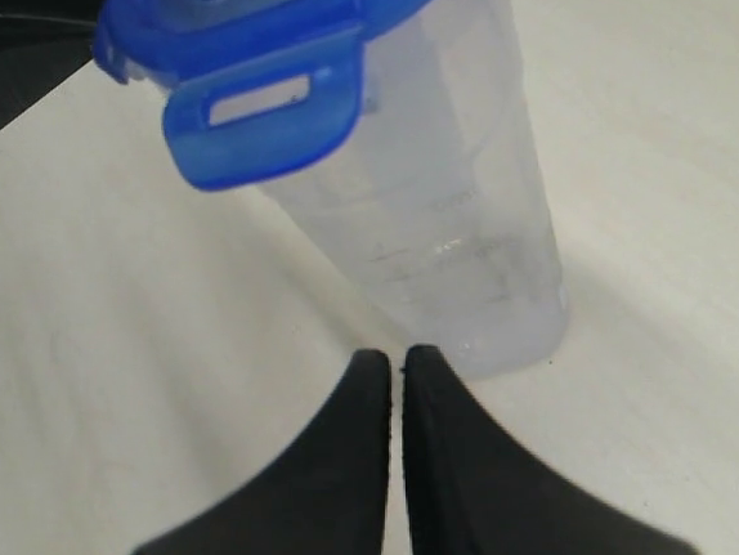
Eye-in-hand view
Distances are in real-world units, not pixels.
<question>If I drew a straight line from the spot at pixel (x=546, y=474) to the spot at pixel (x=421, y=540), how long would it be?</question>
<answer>27 millimetres.</answer>
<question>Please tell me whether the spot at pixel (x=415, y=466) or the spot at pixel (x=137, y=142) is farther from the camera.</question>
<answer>The spot at pixel (x=137, y=142).</answer>
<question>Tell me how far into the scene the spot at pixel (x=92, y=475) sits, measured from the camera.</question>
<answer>293 millimetres.</answer>
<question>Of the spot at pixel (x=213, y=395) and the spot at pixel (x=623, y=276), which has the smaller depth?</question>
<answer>The spot at pixel (x=623, y=276).</answer>
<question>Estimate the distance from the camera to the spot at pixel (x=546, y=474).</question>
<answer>74 millimetres.</answer>
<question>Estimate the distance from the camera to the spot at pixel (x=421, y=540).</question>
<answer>93 millimetres.</answer>
